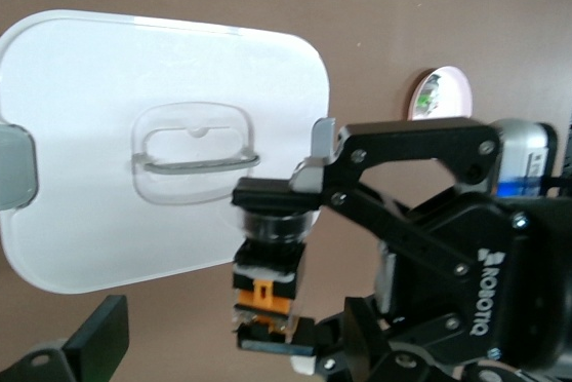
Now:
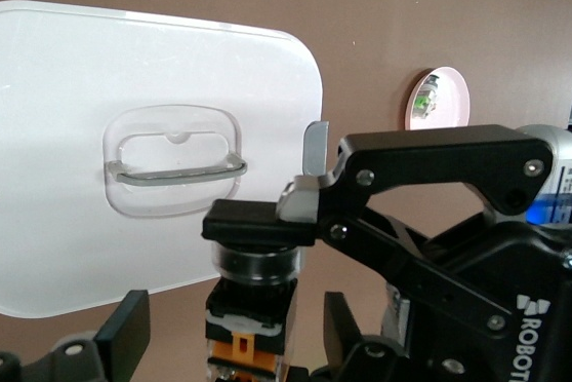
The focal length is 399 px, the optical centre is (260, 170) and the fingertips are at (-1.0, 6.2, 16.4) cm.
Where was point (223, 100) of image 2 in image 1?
[238, 98]
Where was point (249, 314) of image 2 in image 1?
[268, 265]
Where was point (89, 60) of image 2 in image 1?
[120, 62]
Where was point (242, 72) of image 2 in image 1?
[255, 72]
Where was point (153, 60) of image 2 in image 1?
[175, 62]
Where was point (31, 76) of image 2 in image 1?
[70, 77]
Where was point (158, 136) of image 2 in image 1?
[180, 130]
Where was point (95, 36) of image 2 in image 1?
[126, 41]
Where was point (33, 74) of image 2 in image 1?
[72, 75]
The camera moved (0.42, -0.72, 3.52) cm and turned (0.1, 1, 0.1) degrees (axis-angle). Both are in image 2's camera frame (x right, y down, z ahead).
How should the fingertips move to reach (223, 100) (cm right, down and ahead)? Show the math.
Match in image 1: (238, 98)
Lens distortion: small
Corrected for the turn = (238, 98) rotated by (-0.1, -1, -0.1) degrees = (231, 99)
Shift in x = 231 - 223 = 8 px, too small to triangulate
Depth by eye ≈ 35.8 cm
Right of the camera = (x - centre x) × depth / focal length = (223 - 260) × 35.8 / 399 = -3.3 cm
Down from the camera = (y - centre y) × depth / focal length = (100 - 170) × 35.8 / 399 = -6.3 cm
From the fingertips = (right, down, depth) - fingertips = (-3.3, -6.3, 35.8) - (-1.0, 6.2, 16.4) = (-2.3, -12.5, 19.4) cm
Between the fingers? no
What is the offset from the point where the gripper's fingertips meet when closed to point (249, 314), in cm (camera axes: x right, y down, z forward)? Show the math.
Match in image 1: (268, 265)
Lens distortion: small
Corrected for the turn = (268, 265) rotated by (-0.1, -1, -0.1) degrees = (261, 266)
Shift in y = 266 - 314 = -48 px
Pixels from centre = 266 - 170 = 96 px
Depth = (focal length × move down - pixels from centre × move ahead) / shift = (399 × (-0.72) - 96 × 3.52) / (-48) = (-287.28 - 337.92) / (-48) = -625.2 / (-48) = 13.0 cm
Right of the camera = (x - centre x) × depth / focal length = (249 - 260) × 13.0 / 399 = -0.4 cm
Down from the camera = (y - centre y) × depth / focal length = (314 - 170) × 13.0 / 399 = 4.7 cm
From the fingertips = (right, down, depth) - fingertips = (-0.4, 4.7, 13.0) - (-1.0, 6.2, 16.4) = (0.6, -1.5, -3.4) cm
Between the fingers? maybe
